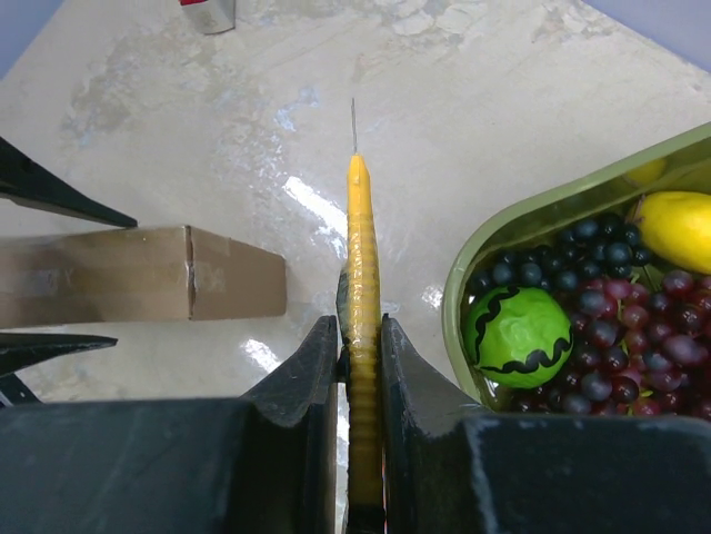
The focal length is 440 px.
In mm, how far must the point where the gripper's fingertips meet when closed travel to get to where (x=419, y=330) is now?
291

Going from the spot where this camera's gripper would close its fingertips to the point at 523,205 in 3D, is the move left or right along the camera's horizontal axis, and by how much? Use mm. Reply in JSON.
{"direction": "right", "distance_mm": 98}

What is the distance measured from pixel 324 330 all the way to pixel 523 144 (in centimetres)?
38.5

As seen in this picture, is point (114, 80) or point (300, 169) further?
point (114, 80)

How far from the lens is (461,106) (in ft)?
1.487

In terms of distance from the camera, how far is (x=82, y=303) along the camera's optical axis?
28.5 cm

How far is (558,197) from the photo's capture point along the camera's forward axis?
262 mm

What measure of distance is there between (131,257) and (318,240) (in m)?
0.207

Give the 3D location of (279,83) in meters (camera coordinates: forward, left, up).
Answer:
(0.489, 0.095, 0.213)

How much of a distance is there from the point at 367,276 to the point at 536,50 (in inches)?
16.89

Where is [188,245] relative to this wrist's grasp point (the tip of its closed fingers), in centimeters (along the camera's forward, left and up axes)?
(13.0, 11.1, 3.6)

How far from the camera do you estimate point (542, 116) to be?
439 mm

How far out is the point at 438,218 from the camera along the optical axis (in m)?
0.443

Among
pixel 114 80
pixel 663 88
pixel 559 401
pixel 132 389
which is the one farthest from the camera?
pixel 114 80

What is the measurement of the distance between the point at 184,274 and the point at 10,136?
45.3cm

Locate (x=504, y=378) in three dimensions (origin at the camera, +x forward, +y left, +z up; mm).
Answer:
(327, -106, -79)

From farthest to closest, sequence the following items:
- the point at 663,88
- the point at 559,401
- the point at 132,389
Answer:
1. the point at 132,389
2. the point at 663,88
3. the point at 559,401

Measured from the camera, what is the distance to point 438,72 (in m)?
0.462

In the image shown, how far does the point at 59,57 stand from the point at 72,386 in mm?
406

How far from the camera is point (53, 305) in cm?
28.9

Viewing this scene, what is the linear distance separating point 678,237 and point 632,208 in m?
0.045

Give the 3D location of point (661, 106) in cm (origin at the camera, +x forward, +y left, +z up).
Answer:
(42.2, -29.1, 16.4)

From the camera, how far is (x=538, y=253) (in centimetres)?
36.1

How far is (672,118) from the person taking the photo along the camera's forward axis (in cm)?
42.0

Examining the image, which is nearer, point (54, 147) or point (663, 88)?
point (663, 88)

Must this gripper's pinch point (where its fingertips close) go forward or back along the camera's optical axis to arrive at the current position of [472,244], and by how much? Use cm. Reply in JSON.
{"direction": "forward", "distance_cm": 11.8}

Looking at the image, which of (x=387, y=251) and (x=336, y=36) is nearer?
(x=387, y=251)
